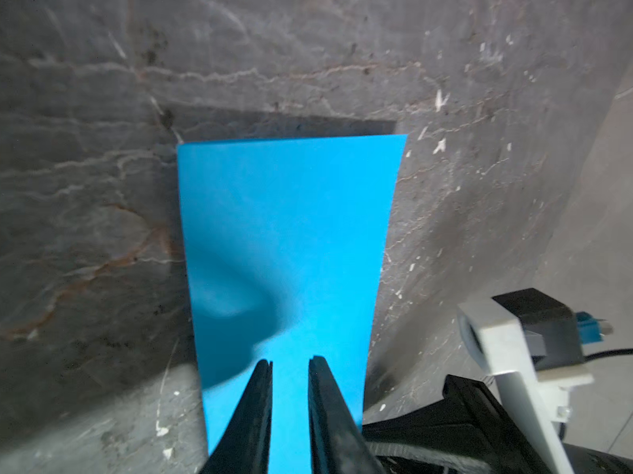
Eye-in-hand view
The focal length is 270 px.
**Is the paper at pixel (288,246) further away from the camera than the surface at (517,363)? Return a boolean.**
false

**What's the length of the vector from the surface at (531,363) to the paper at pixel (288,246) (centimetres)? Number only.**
14.1

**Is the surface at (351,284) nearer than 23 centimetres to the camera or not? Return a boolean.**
true

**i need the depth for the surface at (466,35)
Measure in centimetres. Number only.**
13.4

